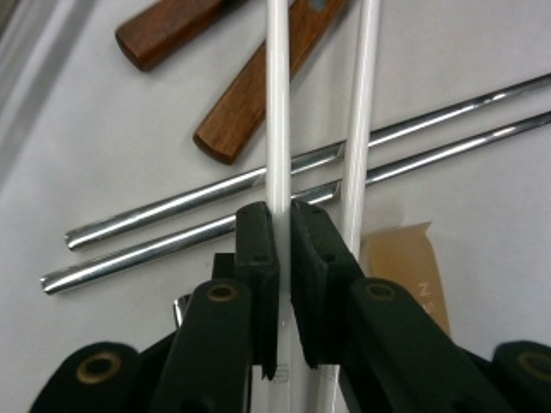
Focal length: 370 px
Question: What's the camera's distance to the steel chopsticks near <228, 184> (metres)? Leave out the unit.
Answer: 0.122

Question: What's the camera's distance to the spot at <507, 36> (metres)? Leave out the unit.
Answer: 0.139

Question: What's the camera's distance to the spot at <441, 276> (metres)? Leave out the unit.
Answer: 0.125

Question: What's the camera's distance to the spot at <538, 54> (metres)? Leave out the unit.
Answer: 0.139

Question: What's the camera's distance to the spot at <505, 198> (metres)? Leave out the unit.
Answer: 0.130

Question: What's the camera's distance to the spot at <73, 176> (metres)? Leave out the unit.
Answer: 0.121

